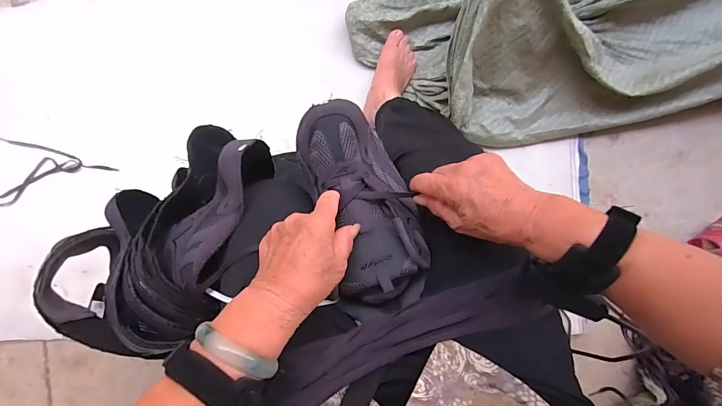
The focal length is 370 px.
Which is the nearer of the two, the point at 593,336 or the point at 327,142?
the point at 327,142

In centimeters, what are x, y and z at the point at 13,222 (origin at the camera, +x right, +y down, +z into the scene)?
(-79.0, 4.4, 83.3)

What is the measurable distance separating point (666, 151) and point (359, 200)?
0.77 meters

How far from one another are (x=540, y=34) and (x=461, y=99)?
0.615 feet

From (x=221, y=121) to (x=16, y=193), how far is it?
47.2 cm

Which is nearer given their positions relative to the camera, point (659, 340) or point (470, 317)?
point (659, 340)

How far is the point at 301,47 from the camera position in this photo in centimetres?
81.6

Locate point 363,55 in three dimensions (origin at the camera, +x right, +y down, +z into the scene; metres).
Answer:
(0.006, -0.319, 0.790)

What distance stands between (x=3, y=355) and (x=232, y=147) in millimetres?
877

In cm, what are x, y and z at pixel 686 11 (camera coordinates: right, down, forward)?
(62.5, -36.8, 70.5)

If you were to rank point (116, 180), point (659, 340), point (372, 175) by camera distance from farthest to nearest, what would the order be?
point (116, 180) → point (372, 175) → point (659, 340)

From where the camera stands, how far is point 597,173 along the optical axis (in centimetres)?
77.7

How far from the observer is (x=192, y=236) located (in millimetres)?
419

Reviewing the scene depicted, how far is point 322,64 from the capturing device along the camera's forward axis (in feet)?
2.69

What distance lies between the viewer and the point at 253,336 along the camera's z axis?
0.26 metres

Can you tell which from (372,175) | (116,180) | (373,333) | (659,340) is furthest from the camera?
(116,180)

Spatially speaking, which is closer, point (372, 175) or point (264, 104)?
point (372, 175)

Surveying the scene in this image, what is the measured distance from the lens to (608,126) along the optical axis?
2.445ft

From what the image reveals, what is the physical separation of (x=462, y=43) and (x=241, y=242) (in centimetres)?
51.4

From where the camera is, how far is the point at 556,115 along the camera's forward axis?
75.9cm

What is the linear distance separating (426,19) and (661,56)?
45.9 cm

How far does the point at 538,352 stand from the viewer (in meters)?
0.36

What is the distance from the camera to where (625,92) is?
0.69m
